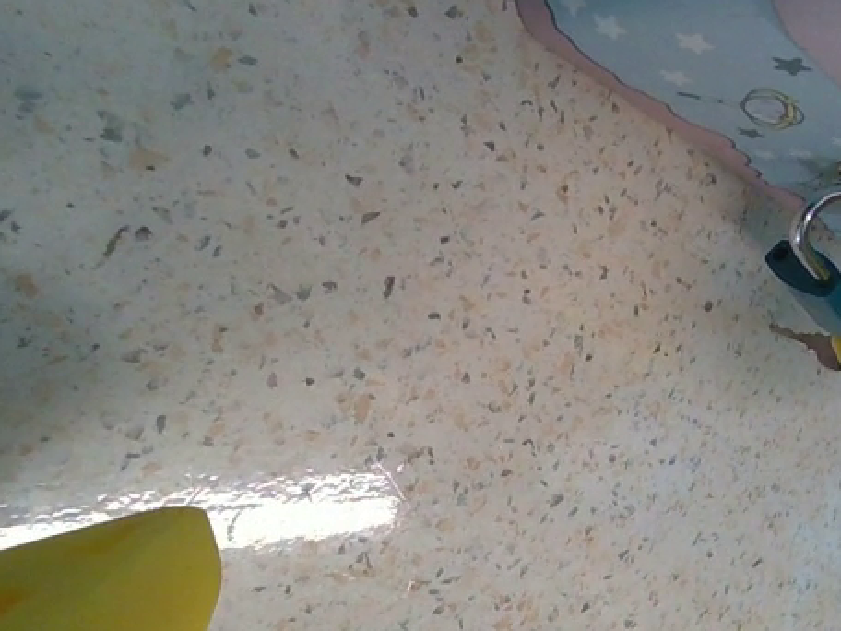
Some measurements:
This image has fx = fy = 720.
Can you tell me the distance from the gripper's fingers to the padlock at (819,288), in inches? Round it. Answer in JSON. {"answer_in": 5}
